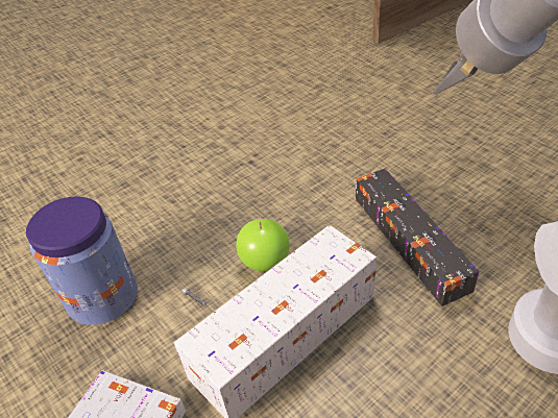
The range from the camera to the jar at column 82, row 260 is 55.1 centimeters.
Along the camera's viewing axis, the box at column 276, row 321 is 52.5 centimeters out.
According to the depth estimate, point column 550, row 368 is 52.7 centimeters from the camera.
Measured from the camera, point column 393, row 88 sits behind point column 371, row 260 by 34.4 centimeters.
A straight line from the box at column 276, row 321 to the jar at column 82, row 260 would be 19.5 centimeters long.
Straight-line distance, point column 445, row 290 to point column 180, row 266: 30.7 centimeters.
